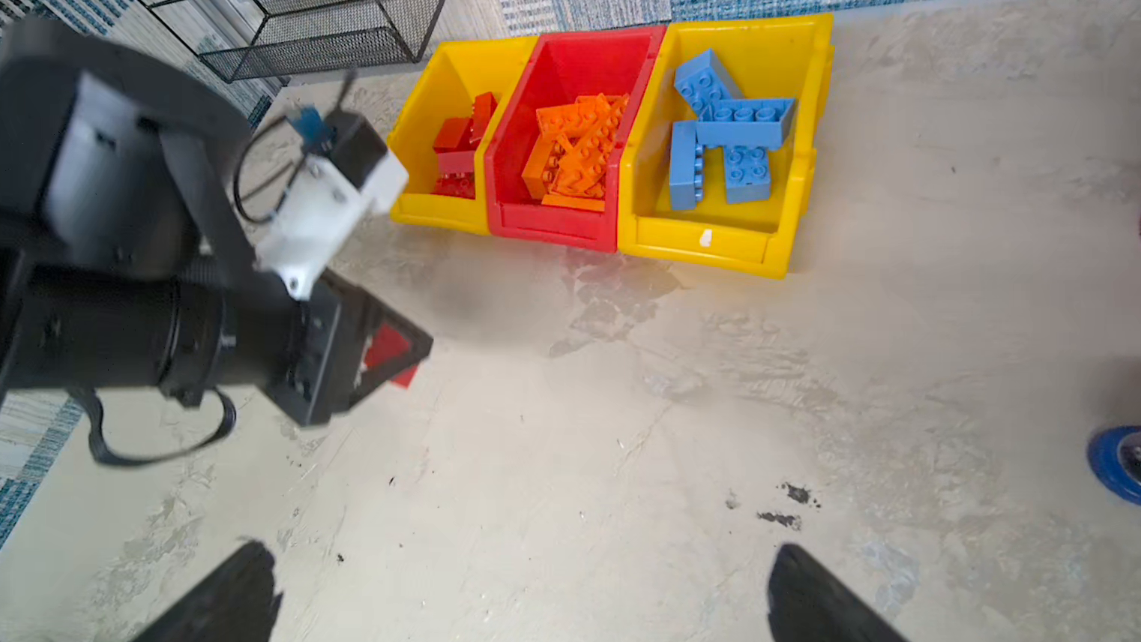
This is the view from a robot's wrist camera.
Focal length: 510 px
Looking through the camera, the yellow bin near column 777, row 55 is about 15.5 in away.
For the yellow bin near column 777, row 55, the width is 4.8 in.
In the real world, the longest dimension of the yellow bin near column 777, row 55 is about 7.2 in.
